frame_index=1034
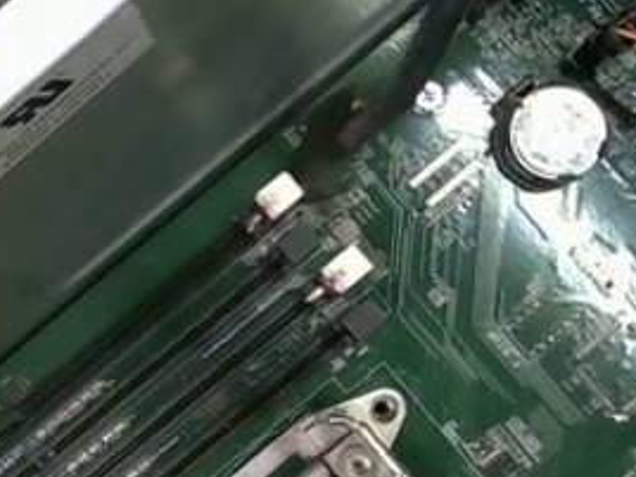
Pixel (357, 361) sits 211 mm from the camera.
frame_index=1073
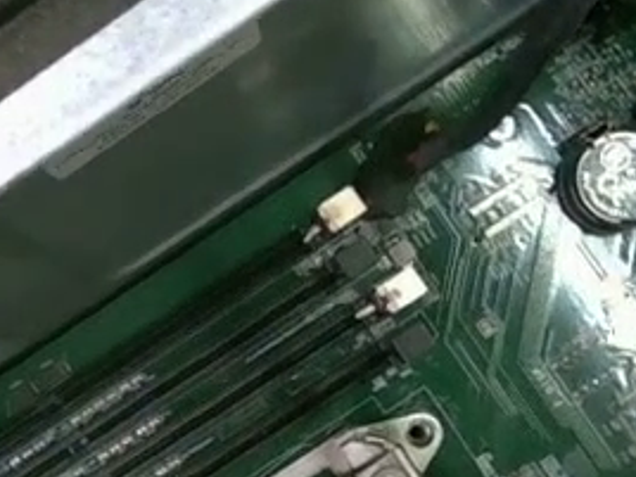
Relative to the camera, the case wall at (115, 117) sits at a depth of 68 mm.
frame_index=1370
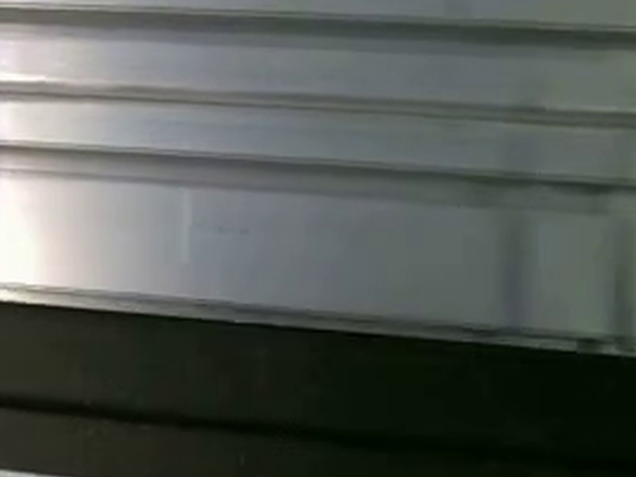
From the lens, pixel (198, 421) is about 77 mm away.
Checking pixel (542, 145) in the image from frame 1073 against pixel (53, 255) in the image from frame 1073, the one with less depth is pixel (53, 255) in the image from frame 1073.
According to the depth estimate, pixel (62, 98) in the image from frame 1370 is 254 mm from the camera.
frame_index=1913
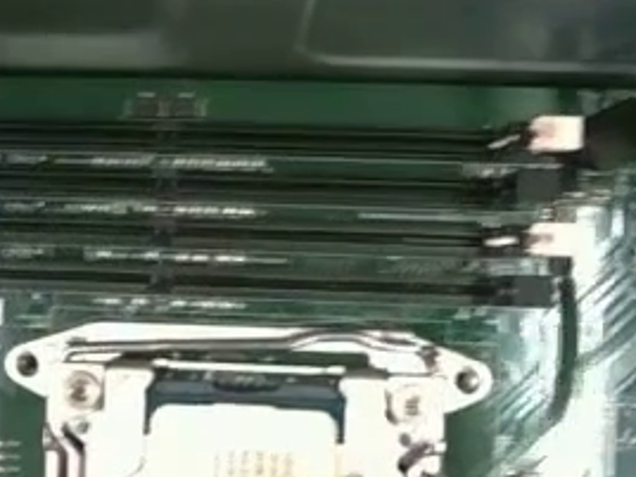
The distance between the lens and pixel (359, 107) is 205 mm.
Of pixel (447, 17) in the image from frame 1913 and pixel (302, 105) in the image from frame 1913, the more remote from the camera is pixel (302, 105) in the image from frame 1913.
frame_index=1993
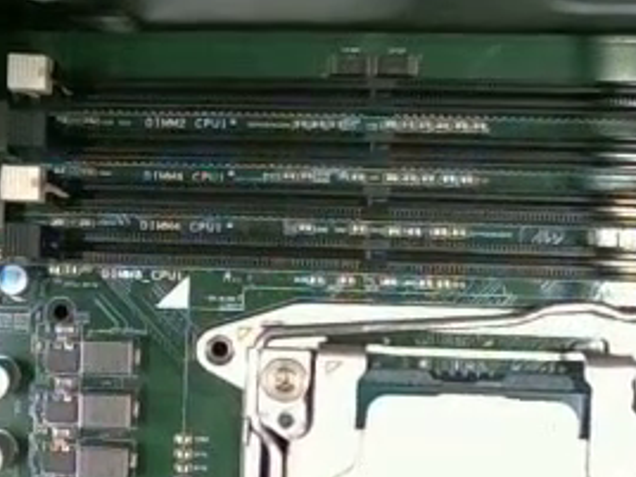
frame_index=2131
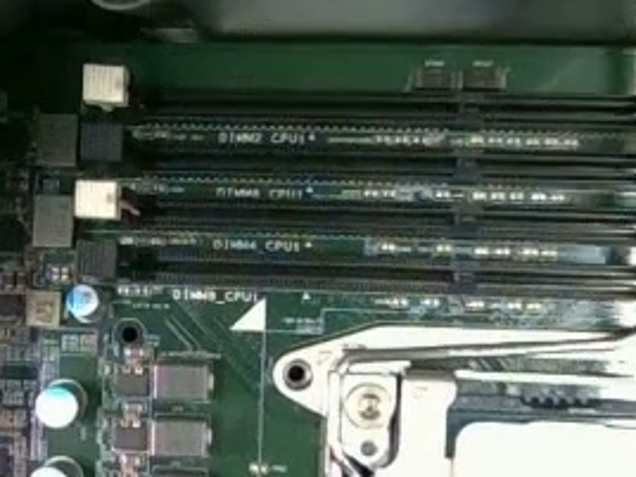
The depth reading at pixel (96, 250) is 158 mm.
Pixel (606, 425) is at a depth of 172 mm.
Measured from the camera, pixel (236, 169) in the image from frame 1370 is 255 mm away.
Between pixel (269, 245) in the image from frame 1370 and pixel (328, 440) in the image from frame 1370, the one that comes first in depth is pixel (328, 440) in the image from frame 1370.
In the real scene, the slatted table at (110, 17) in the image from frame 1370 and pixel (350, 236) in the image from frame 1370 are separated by 86 mm, point to point.
